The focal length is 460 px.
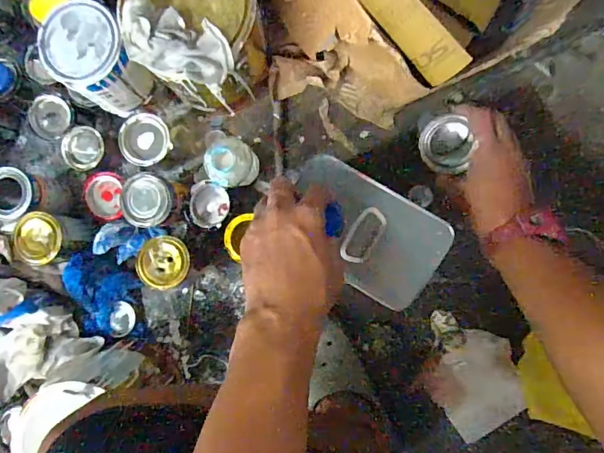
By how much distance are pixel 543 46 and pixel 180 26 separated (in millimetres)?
506

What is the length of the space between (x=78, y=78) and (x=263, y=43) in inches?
10.77

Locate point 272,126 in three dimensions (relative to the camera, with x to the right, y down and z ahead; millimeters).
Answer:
(-49, -157, 716)

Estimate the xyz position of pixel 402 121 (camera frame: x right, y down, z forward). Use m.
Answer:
(0.148, -0.159, 0.715)

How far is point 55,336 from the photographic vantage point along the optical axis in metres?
0.68

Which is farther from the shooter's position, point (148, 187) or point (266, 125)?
point (266, 125)

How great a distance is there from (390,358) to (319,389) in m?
0.12

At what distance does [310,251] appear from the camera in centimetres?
37.1

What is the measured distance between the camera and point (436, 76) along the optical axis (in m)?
0.54

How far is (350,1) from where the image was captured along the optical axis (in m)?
0.53

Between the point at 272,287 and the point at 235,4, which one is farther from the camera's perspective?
the point at 235,4

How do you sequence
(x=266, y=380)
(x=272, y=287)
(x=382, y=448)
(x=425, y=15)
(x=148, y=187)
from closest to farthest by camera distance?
(x=266, y=380)
(x=272, y=287)
(x=425, y=15)
(x=148, y=187)
(x=382, y=448)

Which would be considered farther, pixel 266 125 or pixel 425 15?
pixel 266 125

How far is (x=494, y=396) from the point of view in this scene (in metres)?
0.69

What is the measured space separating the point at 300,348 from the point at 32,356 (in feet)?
1.80

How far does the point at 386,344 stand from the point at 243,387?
0.44 metres

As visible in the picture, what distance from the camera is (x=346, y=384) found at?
68.1 cm

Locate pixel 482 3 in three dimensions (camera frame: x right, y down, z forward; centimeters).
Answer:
(21.8, -27.4, 59.1)

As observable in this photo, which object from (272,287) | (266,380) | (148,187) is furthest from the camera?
(148,187)

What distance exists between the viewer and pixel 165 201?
61.9 centimetres

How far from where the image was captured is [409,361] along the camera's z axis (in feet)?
2.33

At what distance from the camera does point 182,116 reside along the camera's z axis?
74.2 cm

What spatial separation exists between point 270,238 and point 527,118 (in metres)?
0.53
